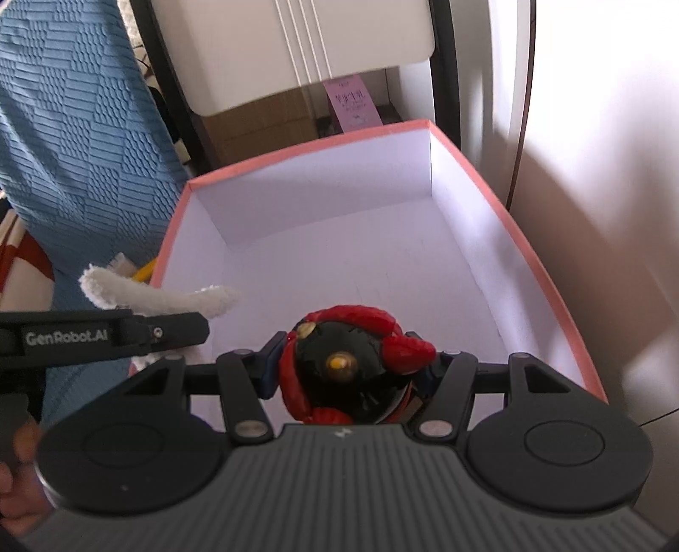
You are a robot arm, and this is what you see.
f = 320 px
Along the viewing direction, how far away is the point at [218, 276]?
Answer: approx. 0.363 m
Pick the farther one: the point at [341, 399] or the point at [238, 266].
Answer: the point at [238, 266]
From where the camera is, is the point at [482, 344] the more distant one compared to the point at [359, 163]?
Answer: nope
